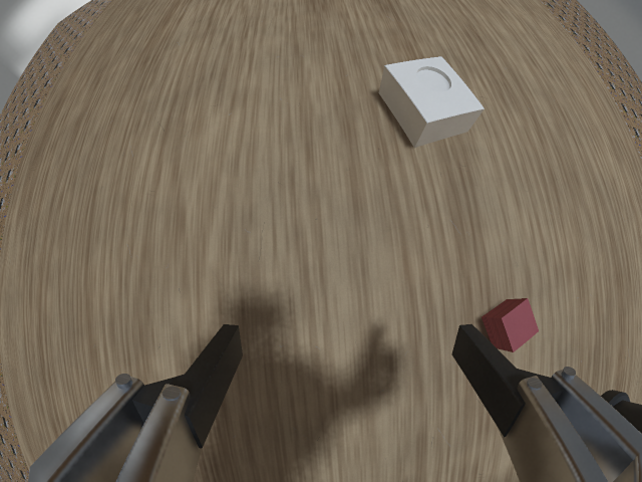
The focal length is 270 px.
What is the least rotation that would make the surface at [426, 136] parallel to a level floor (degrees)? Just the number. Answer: 90
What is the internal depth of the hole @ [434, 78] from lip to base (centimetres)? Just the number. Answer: 0.4
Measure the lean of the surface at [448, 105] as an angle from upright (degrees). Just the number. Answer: 90
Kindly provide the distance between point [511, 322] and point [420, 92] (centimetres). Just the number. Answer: 16.6
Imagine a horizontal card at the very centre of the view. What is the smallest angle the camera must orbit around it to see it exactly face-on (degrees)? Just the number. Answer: 13
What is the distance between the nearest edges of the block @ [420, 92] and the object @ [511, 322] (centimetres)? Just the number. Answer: 13.3
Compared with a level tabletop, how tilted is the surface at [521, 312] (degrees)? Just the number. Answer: 1
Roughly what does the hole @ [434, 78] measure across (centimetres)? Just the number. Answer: 2.8
